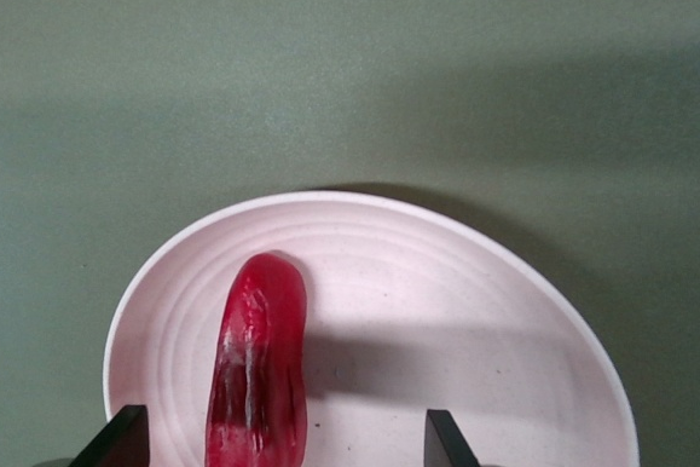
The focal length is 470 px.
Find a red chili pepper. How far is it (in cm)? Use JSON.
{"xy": [258, 416], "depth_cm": 16.2}
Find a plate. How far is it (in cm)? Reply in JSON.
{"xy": [429, 317], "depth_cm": 17.1}
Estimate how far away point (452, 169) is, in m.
0.157
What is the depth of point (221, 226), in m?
0.164
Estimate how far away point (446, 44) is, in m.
0.146
